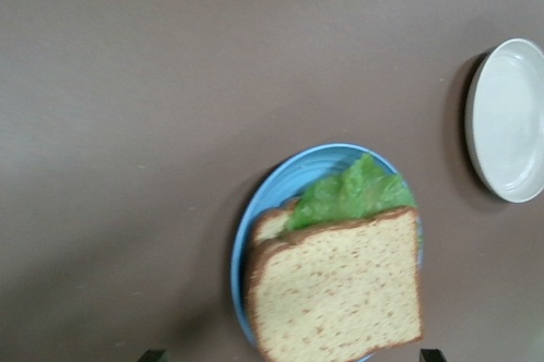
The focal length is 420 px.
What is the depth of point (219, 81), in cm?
32.0
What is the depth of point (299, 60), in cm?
36.1
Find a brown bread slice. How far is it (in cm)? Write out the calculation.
Pixel: (334, 289)
Endpoints: (323, 224), (353, 359)
Size in the image = √((353 - 323)² + (359 - 224)²) = 138 px
Real size ≈ 11.2 cm
Distance from the camera = focal length × real size / size in the image = 420 × 11.2 / 138 = 34.1 cm
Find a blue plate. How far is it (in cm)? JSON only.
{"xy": [324, 160], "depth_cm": 36.7}
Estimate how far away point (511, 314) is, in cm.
57.1
